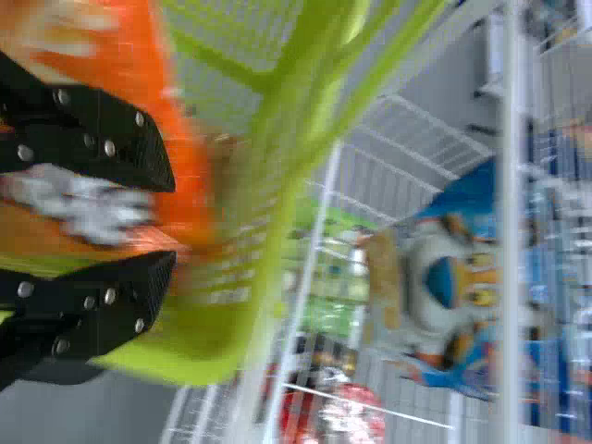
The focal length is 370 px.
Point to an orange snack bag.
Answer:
(180, 157)

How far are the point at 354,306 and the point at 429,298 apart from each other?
0.346 meters

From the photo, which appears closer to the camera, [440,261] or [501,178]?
[501,178]

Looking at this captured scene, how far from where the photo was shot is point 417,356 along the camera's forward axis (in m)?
0.381

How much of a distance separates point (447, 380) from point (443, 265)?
11.9 centimetres

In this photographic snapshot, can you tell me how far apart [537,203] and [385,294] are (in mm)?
183

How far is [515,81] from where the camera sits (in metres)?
0.242

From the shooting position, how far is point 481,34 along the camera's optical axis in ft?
6.775

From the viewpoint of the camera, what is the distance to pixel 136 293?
148mm

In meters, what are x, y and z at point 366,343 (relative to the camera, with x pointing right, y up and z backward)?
(0.082, -0.152, -0.446)

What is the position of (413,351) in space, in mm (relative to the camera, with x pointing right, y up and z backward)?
(120, -141, -385)

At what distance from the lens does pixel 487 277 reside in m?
0.350

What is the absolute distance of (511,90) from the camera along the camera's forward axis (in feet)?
0.786

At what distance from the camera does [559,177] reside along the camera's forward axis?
339 millimetres

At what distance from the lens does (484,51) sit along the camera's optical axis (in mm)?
2021

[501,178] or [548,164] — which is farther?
[548,164]

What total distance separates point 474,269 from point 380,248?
120 mm

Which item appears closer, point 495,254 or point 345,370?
point 495,254
